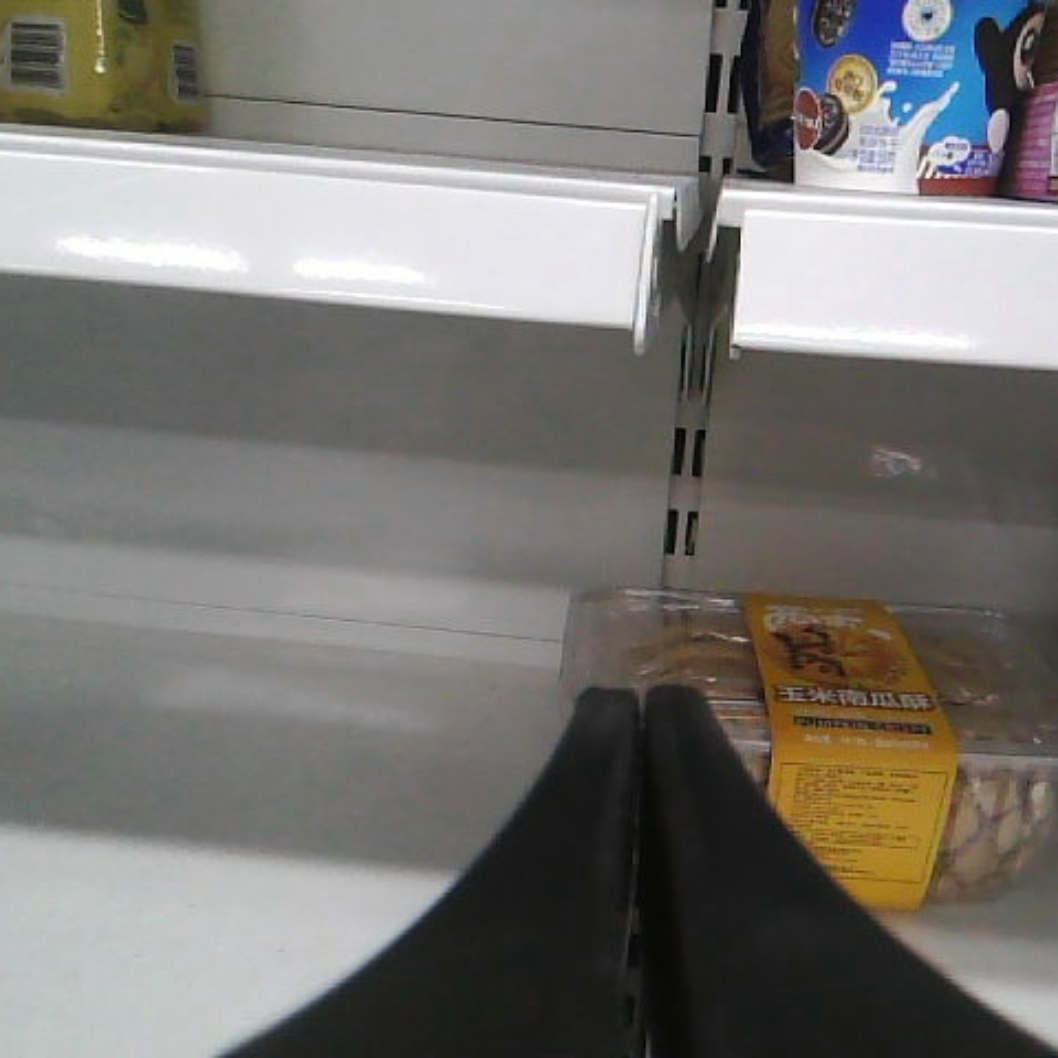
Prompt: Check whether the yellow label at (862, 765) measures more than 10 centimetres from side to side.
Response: no

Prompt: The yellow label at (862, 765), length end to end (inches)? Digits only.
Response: 5.9

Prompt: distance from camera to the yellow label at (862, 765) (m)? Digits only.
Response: 0.430

